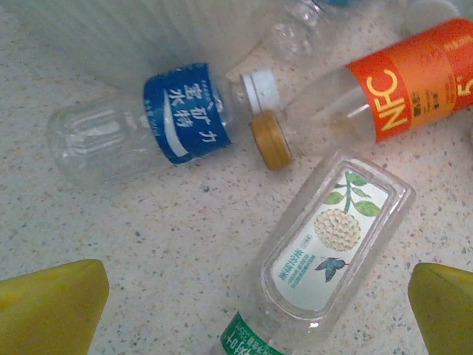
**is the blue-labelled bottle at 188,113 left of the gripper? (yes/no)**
Yes.

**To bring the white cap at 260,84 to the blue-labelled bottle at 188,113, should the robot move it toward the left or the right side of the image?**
Left.

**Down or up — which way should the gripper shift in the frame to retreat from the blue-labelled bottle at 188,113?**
Down.

